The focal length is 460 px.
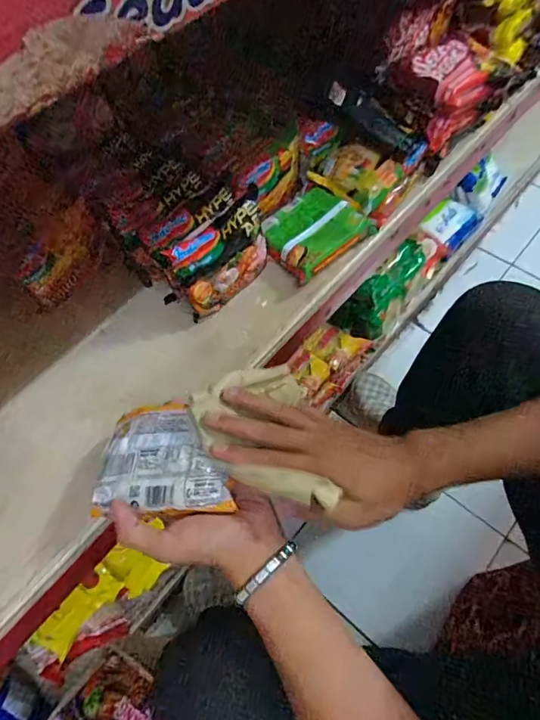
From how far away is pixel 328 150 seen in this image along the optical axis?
23.67 inches

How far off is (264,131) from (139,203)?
196 mm

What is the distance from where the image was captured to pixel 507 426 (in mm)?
394

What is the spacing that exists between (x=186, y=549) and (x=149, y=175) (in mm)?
447

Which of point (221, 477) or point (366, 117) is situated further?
point (366, 117)

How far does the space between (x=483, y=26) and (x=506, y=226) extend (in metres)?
0.819

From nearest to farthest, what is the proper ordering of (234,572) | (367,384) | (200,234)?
(234,572), (200,234), (367,384)

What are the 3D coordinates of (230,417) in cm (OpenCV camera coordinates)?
(-3.3, 4.8, 38.1)

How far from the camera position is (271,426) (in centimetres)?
38.2

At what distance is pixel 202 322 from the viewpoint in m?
0.552

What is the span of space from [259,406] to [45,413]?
27.0 cm

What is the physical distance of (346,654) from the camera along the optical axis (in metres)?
0.326

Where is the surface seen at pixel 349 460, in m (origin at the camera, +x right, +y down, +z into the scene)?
(0.064, 0.082, 0.373)

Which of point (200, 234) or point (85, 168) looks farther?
point (85, 168)

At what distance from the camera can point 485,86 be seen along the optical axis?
1.916 ft

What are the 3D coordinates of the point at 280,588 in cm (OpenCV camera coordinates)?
(0.8, 17.4, 35.3)

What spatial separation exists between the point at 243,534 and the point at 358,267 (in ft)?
1.223

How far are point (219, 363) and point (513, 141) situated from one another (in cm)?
141.2

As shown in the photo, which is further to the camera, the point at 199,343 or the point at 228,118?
the point at 228,118

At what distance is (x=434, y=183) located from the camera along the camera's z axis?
2.176 ft

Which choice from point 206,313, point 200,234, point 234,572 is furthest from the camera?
point 206,313

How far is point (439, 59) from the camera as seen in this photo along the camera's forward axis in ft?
1.876

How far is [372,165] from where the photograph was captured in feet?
1.898
